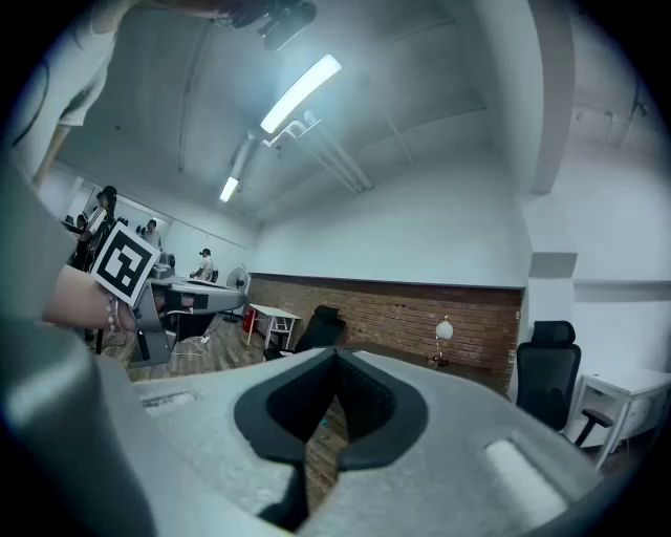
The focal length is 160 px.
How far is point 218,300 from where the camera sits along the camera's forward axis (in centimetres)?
17.5

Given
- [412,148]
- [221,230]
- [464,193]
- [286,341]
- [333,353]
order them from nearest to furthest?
1. [333,353]
2. [464,193]
3. [412,148]
4. [286,341]
5. [221,230]

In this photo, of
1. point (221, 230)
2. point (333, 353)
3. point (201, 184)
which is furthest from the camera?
point (221, 230)

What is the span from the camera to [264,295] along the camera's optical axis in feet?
11.978

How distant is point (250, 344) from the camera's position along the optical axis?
2559mm

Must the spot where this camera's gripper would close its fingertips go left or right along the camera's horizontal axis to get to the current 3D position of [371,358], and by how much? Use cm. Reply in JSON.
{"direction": "right", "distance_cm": 2.9}

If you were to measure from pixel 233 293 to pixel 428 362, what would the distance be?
1.438 meters

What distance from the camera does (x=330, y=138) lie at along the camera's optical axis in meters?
1.535

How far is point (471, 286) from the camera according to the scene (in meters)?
1.112

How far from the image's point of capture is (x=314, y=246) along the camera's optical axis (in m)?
2.660

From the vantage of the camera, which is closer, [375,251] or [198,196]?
[375,251]

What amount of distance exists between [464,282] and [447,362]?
2.225 feet

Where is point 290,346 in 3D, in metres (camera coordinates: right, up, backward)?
(-0.773, -1.317, -2.447)

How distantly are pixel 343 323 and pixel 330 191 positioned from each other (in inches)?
94.09

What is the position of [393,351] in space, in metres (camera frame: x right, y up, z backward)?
(0.530, -0.780, -1.330)

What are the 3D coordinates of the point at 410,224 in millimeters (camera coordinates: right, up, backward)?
(811, 480, -1619)

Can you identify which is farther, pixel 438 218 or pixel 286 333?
pixel 286 333

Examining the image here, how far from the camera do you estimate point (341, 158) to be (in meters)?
1.875

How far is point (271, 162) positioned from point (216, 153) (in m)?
1.160

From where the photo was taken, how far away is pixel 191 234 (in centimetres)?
322.7

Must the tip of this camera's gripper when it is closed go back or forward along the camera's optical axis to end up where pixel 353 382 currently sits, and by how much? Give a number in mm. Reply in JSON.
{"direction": "back", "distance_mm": 26}

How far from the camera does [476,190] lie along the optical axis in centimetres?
119.8

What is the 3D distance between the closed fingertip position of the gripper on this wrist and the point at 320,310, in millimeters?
1972

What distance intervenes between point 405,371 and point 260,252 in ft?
15.923

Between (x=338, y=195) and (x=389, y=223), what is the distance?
131.5 cm

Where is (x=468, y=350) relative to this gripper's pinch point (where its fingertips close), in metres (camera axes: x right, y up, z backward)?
(1.119, -0.646, -0.914)

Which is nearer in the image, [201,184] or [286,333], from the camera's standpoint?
[286,333]
